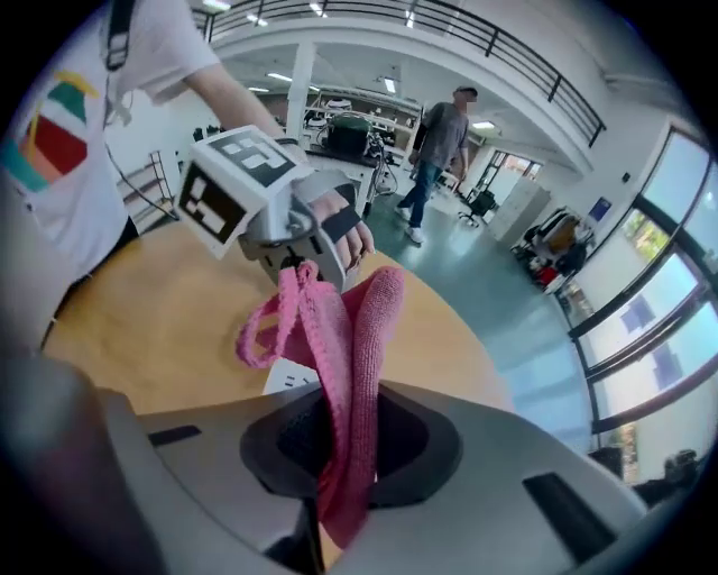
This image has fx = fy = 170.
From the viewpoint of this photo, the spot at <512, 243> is 309 centimetres away.
